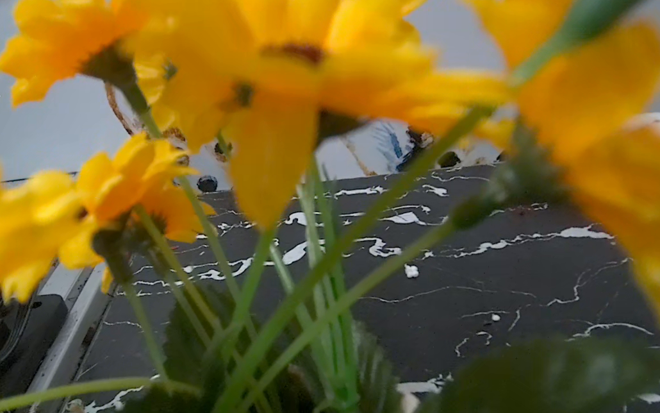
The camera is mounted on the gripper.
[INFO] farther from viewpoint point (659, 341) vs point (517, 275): point (517, 275)
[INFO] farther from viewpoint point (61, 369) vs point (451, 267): point (451, 267)
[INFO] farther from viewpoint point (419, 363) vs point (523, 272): point (523, 272)
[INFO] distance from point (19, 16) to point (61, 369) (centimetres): 18.1
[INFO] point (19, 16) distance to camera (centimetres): 7.5
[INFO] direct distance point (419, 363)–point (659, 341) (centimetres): 10.9
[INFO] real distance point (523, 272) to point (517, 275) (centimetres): 0.5
